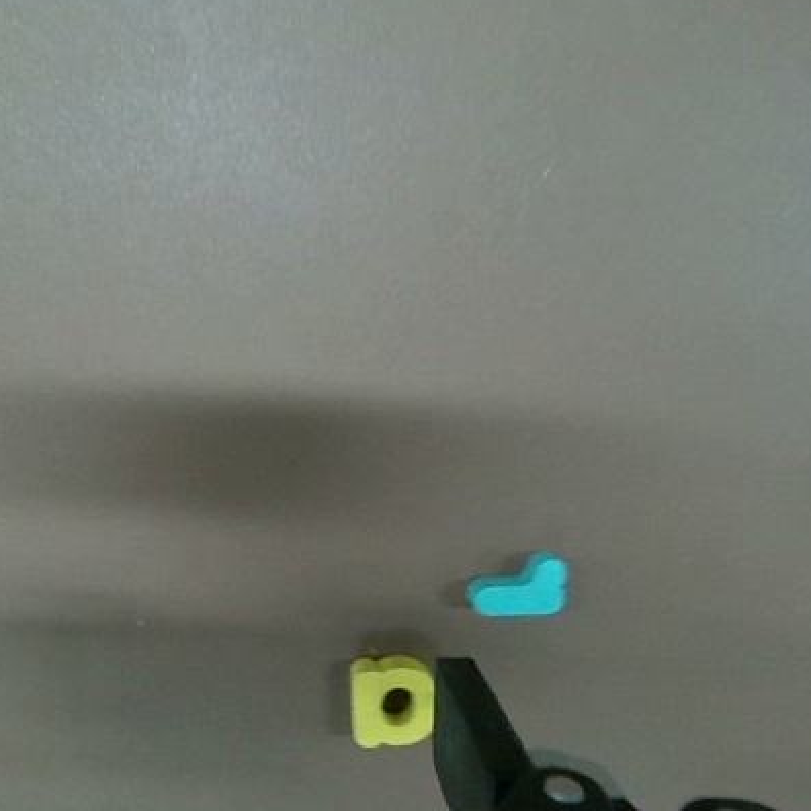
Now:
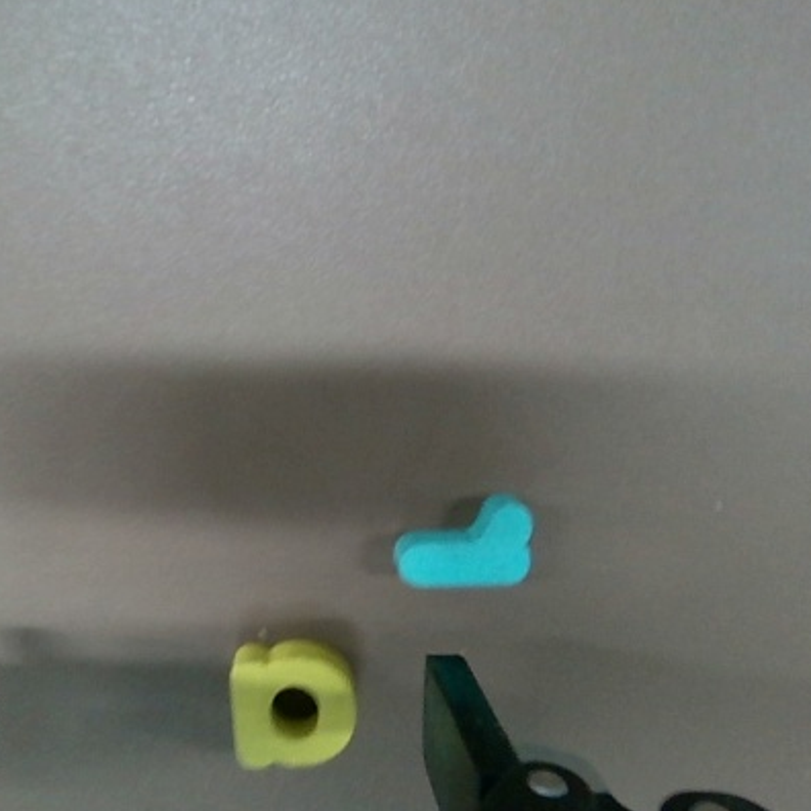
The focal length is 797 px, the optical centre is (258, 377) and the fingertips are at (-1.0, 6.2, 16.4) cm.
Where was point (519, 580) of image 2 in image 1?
[556, 611]
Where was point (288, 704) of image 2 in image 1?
[392, 700]
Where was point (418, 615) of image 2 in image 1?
[483, 636]
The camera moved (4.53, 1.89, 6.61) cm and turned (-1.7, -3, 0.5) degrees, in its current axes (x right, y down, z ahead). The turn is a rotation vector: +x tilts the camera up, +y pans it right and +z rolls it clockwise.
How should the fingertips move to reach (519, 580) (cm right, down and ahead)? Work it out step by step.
Match in image 1: (556, 611)
Lens distortion: small
Without the rotation = (556, 611) rotated by (1.7, 3, -0.5) degrees = (604, 587)
Shift in x = 604 − 519 = 85 px
Pixels from centre = 604 − 258 = 346 px
Depth = (focal length × move right − pixels from centre × move ahead) ÷ shift = (797 × 4.53 − 346 × 6.61) ÷ 85 = (3610.41 − 2287.06) ÷ 85 = 1323.35 ÷ 85 = 15.6 cm
Right of the camera = (x − centre x) × depth ÷ focal length = (519 − 258) × 15.6 ÷ 797 = 5.1 cm
Down from the camera = (y − centre y) × depth ÷ focal length = (580 − 377) × 15.6 ÷ 797 = 4.0 cm
From the fingertips = (right, down, depth) − fingertips = (5.1, 4.0, 15.6) − (-1.0, 6.2, 16.4) = (6.1, -2.2, -0.8) cm
Would the fingertips close on that exact spot? no
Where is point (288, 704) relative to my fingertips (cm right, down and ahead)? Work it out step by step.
Match in image 1: (392, 700)
Lens distortion: small
Without the rotation = (392, 700) rotated by (1.7, 3, -0.5) degrees = (436, 675)
Shift in x = 436 − 288 = 148 px
Pixels from centre = 436 − 258 = 178 px
Depth = (focal length × move right − pixels from centre × move ahead) ÷ shift = (797 × 4.53 − 178 × 6.61) ÷ 148 = (3610.41 − 1176.58) ÷ 148 = 2433.83 ÷ 148 = 16.4 cm
Right of the camera = (x − centre x) × depth ÷ focal length = (288 − 258) × 16.4 ÷ 797 = 0.6 cm
Down from the camera = (y − centre y) × depth ÷ focal length = (704 − 377) × 16.4 ÷ 797 = 6.7 cm
From the fingertips = (right, down, depth) − fingertips = (0.6, 6.7, 16.4) − (-1.0, 6.2, 16.4) = (1.6, 0.5, 0.0) cm
Would the fingertips close on that exact spot? yes
